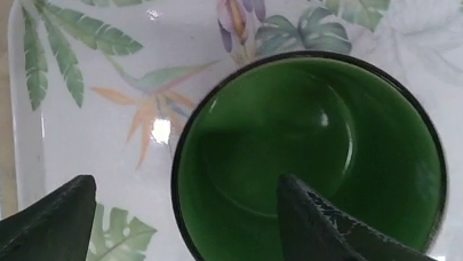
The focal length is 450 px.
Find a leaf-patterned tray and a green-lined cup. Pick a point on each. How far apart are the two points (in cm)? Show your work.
Leaf-patterned tray: at (121, 41), depth: about 27.1 cm
Green-lined cup: at (320, 117), depth: about 25.9 cm
Offset across the image: about 12.7 cm
Depth offset = 27.1 - 25.9 = 1.2 cm
Straight-line distance = sqrt(offset across the image^2 + depth offset^2) = sqrt(12.7^2 + 1.2^2) = 12.8 cm
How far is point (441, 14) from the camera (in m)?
0.26
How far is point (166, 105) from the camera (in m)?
0.27
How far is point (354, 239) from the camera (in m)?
0.09
